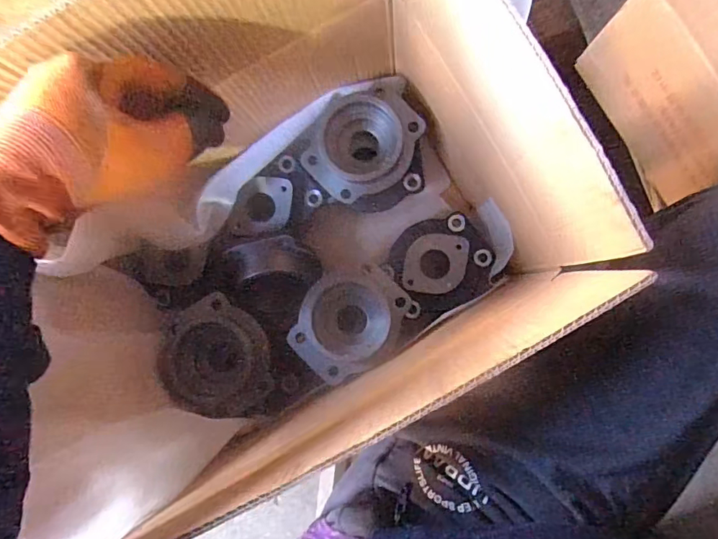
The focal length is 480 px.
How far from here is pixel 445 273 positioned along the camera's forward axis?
20.49 inches

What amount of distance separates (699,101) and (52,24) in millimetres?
548

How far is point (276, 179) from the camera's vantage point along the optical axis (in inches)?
21.15

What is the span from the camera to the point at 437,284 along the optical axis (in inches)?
20.52

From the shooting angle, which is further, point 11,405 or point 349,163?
point 349,163

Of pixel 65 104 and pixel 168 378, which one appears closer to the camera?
pixel 65 104

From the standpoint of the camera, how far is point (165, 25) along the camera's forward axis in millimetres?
312

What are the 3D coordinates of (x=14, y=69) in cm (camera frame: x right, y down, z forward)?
(-19.0, -11.1, 28.4)

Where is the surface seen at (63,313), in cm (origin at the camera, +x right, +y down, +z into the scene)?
(-26.1, 3.9, 45.1)

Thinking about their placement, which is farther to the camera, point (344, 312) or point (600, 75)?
point (600, 75)

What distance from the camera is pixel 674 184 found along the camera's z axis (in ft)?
1.865

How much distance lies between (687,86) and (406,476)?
473 millimetres

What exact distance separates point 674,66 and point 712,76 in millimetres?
45

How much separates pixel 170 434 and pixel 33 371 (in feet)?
0.550

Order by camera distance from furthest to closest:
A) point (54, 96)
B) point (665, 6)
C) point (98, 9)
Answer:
point (665, 6)
point (98, 9)
point (54, 96)

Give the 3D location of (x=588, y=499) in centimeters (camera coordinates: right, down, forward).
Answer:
(13.5, 13.5, 27.5)

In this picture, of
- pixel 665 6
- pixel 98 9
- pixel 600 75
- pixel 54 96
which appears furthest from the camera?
pixel 600 75

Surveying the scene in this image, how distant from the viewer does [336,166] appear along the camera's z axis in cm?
50.9

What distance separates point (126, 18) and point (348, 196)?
260mm

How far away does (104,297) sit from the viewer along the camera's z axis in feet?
1.636

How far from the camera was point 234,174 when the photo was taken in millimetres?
501

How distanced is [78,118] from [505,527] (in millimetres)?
319

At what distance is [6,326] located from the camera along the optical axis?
0.260 meters
